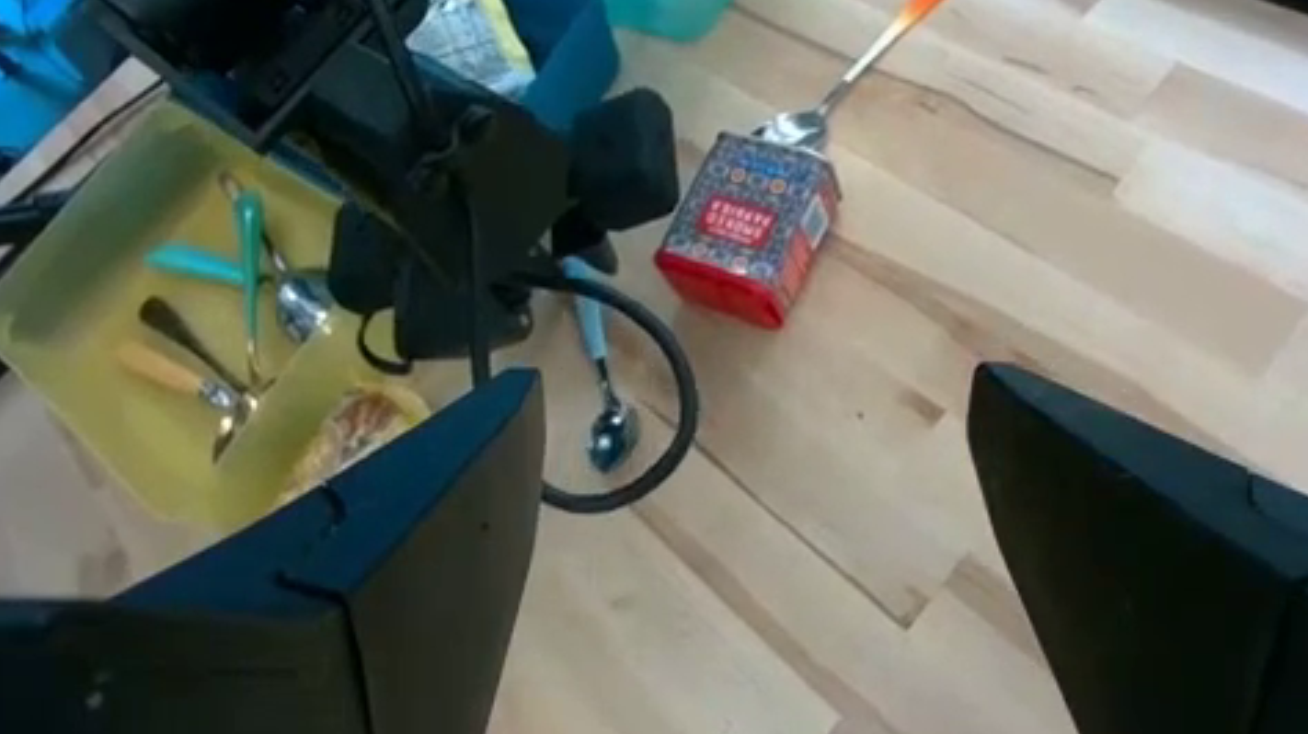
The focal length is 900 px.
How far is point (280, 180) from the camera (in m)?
0.591
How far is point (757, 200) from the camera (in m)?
0.444
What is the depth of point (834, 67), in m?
0.523
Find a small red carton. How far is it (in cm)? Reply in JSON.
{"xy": [746, 230], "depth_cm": 43.9}
